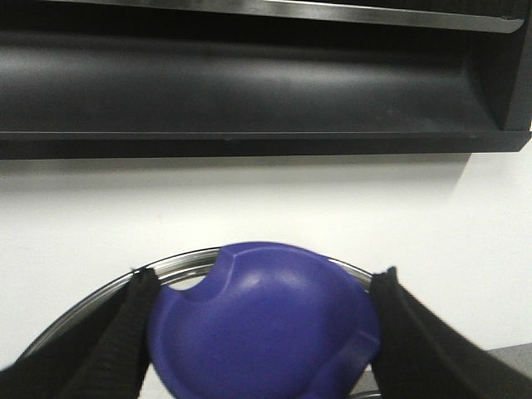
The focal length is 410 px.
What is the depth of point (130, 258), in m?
0.424
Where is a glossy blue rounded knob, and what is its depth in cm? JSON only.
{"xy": [278, 324], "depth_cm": 10.8}
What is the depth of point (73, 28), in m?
0.341
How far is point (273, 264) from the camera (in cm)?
11.9
